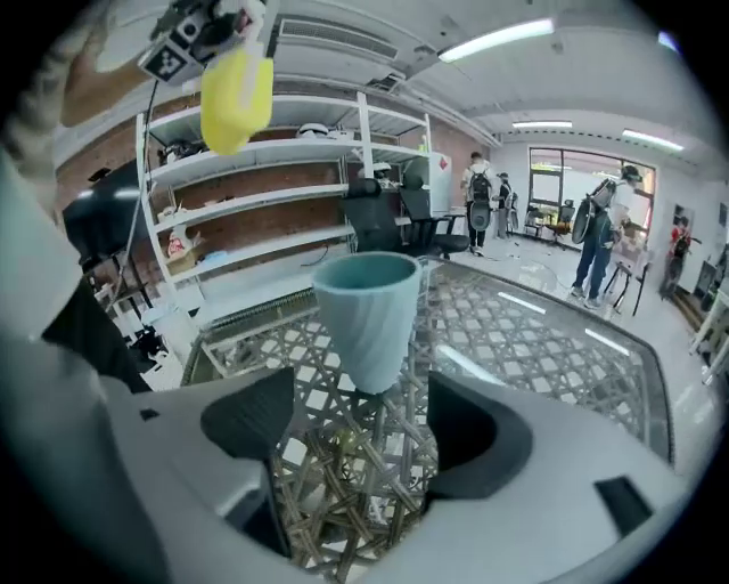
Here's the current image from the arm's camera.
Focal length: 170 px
> At what distance from the camera does the spot at pixel x=210, y=297 appear?
a) 1.55 metres b) 8.00 metres c) 4.63 metres d) 2.68 metres
a
> I need to know which is nearer the camera, the spot at pixel x=384, y=134 or the spot at pixel x=450, y=199.
a) the spot at pixel x=450, y=199 b) the spot at pixel x=384, y=134
b
> camera to the spot at pixel x=459, y=163 distance pls
a) 5.45 metres b) 0.91 metres c) 1.65 metres d) 3.00 metres
d
